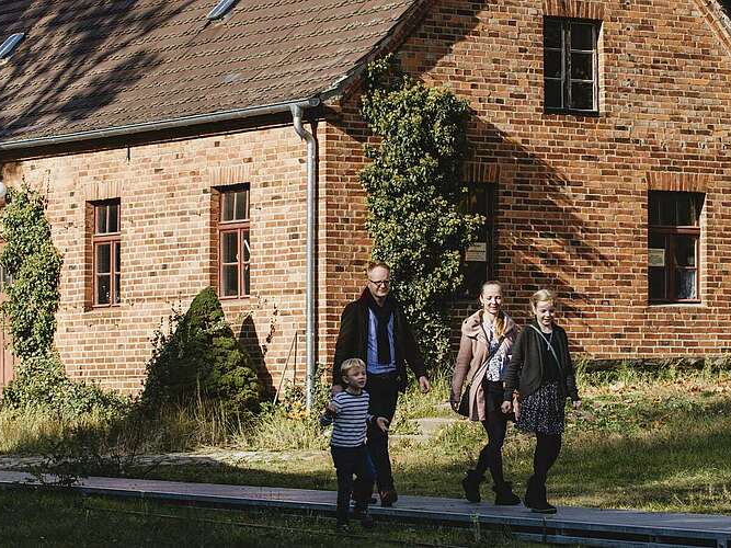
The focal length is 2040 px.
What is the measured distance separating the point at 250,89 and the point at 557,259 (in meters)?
4.05

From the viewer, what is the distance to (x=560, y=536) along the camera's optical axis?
11847mm

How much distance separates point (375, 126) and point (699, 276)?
4.65m

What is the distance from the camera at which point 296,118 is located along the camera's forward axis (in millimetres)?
22202

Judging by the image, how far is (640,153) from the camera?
24135mm

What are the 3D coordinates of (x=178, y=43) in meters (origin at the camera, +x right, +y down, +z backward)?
(-2.40, -2.96, -26.33)

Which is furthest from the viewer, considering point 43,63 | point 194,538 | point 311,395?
point 43,63

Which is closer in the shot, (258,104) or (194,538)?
(194,538)

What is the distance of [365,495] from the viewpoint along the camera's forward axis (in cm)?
1260

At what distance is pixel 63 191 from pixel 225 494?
38.8ft

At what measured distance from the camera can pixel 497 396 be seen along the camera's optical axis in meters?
13.6

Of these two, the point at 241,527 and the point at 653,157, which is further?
the point at 653,157

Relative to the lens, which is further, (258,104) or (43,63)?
(43,63)

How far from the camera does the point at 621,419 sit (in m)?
19.8

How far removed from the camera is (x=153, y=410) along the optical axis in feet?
72.2

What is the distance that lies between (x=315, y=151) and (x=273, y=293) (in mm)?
1762

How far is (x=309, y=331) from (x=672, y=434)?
5.08 metres

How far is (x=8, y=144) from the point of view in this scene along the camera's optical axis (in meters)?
26.3

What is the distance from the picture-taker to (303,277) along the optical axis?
22.7 meters

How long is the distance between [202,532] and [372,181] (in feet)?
36.3

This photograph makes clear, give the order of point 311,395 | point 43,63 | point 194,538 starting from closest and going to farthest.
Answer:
1. point 194,538
2. point 311,395
3. point 43,63

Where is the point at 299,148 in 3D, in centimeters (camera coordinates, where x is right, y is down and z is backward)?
(-73, -139, -2273)

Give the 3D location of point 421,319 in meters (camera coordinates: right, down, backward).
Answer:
(0.62, 0.50, -22.68)
